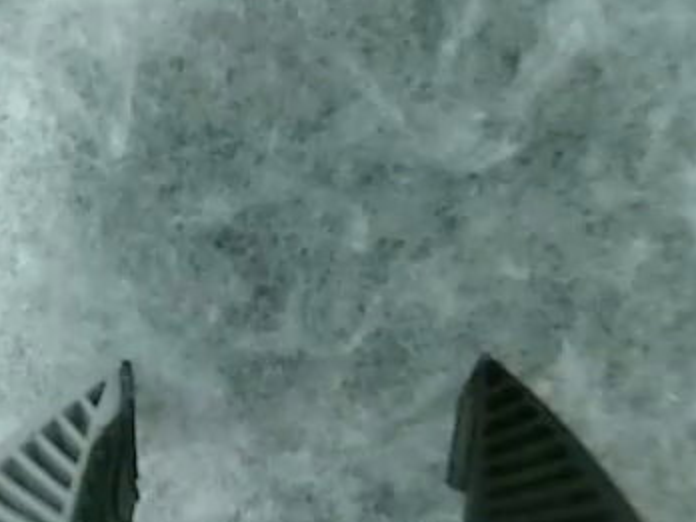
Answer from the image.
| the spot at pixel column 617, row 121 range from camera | 12.9 cm |
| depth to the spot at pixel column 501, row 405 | 11.7 cm |
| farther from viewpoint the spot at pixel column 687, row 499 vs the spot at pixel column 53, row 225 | the spot at pixel column 687, row 499 |
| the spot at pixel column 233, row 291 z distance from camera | 12.6 cm |
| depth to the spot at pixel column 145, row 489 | 13.0 cm |
